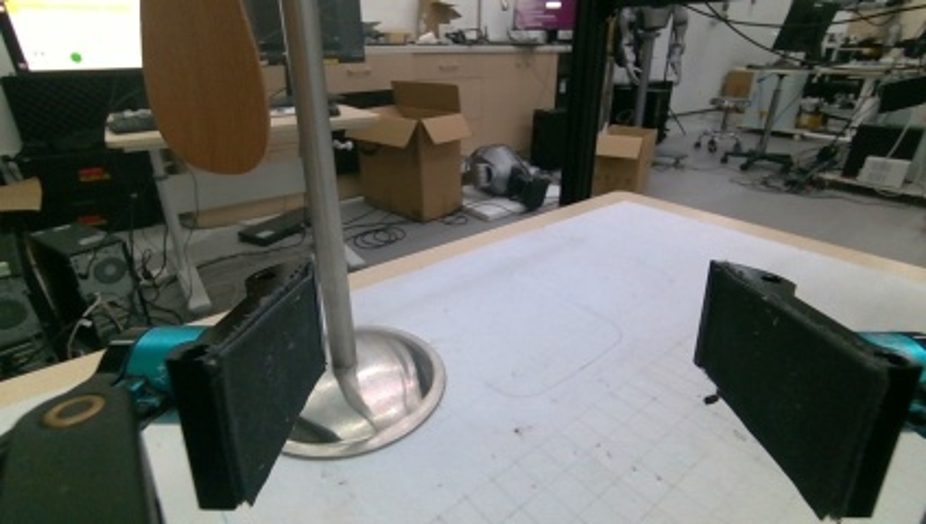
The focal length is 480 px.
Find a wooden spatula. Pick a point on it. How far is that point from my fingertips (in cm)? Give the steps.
Where the fingertips would meet: at (503, 293), depth ≈ 11.4 cm
Wooden spatula: at (204, 81), depth ≈ 25.3 cm
Forward = object depth - fingertip depth = 25.3 - 11.4 = 13.9 cm
Right of the fingertips ≈ -14.9 cm
Down from the fingertips ≈ -10.4 cm
Distance = √(forward² + right² + down²) = √(13.9² + (-14.9)² + (-10.4)²) = 22.9 cm
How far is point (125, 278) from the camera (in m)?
1.425
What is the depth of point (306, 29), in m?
0.255
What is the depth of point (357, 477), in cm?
28.3
